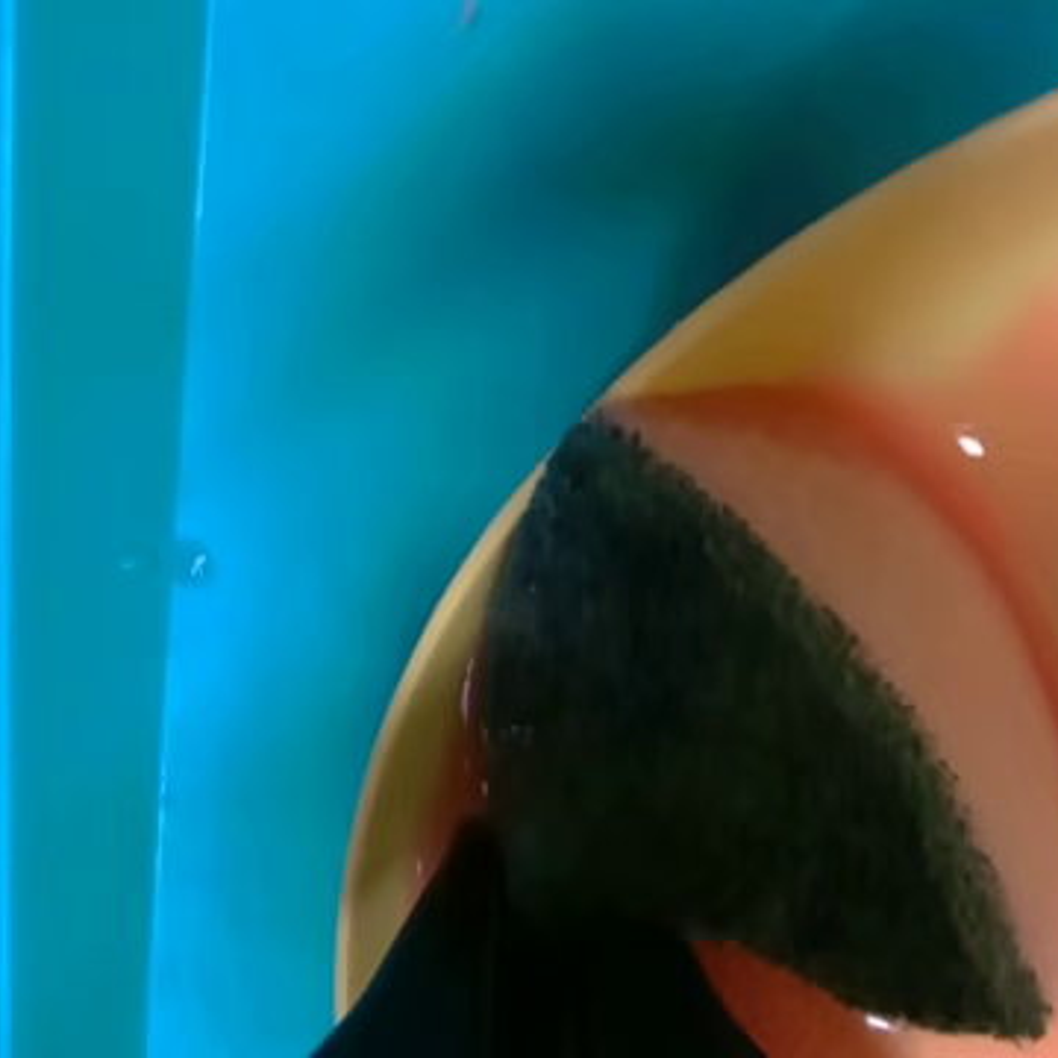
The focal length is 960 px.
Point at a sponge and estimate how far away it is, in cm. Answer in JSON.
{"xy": [812, 812], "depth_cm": 6.7}
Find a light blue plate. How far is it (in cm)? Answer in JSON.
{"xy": [362, 216], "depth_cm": 9.8}
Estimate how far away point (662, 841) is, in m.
0.07
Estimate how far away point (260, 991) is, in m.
0.13
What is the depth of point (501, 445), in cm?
9.9
